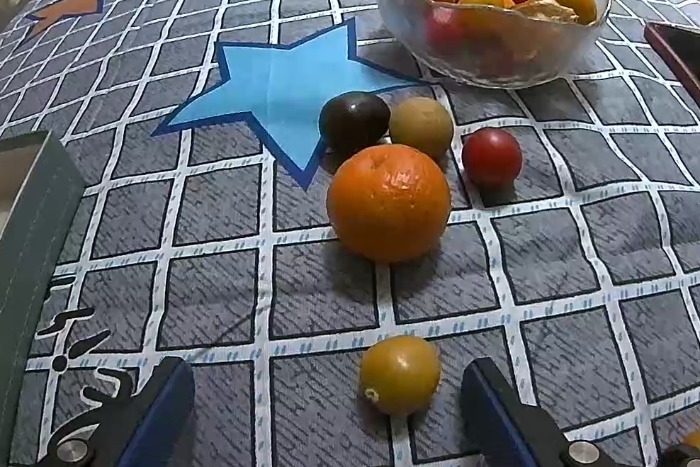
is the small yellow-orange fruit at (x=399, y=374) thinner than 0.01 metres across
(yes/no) No
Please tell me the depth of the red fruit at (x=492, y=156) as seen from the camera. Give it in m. 0.148 metres
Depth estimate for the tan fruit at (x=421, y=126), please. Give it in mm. 155 millimetres
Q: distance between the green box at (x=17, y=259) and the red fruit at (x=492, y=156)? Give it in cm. 18.0 centimetres
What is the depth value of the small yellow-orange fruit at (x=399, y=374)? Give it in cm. 10.8 centimetres
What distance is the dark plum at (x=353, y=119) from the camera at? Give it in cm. 16.2 centimetres
